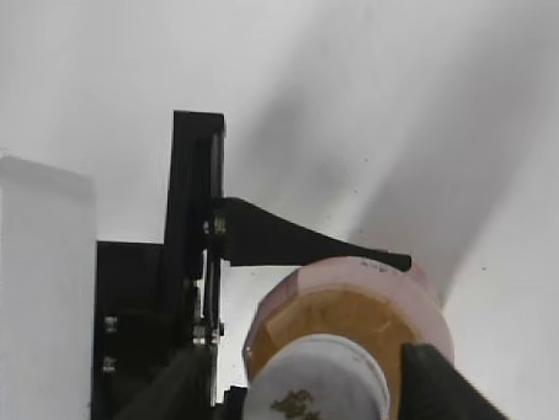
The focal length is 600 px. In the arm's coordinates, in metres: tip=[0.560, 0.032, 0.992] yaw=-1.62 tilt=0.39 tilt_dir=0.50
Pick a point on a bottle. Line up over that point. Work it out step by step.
Bottle: at (361, 322)
Where the gripper would land: (309, 384)
Offset right in the picture: about 0.007 m
Offset up in the picture: about 0.005 m
Picture right, in the arm's axes = (cos(yaw), sin(yaw)) = (cos(-1.62), sin(-1.62)) = (-0.049, -0.999)
Picture up, in the arm's axes = (-sin(yaw), cos(yaw)) = (0.999, -0.049)
Move = offset right * picture right + offset up * picture up = 0.007 * (-0.049, -0.999) + 0.005 * (0.999, -0.049) = (0.005, -0.007) m
New position = tip + move = (0.560, 0.032) + (0.005, -0.007) = (0.565, 0.025) m
Length of the move = sqrt(0.005^2 + (-0.007)^2) = 0.009 m
Already lined up (within 0.02 m)? 0.009 < 0.02, so yes
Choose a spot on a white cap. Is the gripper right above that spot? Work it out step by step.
White cap: at (317, 404)
Where the gripper would land: (309, 384)
Offset right in the picture: about 0.002 m
Offset up in the picture: about -0.004 m
Picture right, in the arm's axes = (cos(yaw), sin(yaw)) = (cos(-1.62), sin(-1.62)) = (-0.049, -0.999)
Picture up, in the arm's axes = (-sin(yaw), cos(yaw)) = (0.999, -0.049)
Move = offset right * picture right + offset up * picture up = 0.002 * (-0.049, -0.999) + (-0.004) * (0.999, -0.049) = (-0.004, -0.002) m
New position = tip + move = (0.560, 0.032) + (-0.004, -0.002) = (0.556, 0.030) m
Length of the move = sqrt((-0.004)^2 + (-0.002)^2) = 0.004 m
Lined up (within 0.02 m)? 0.004 < 0.02, so yes
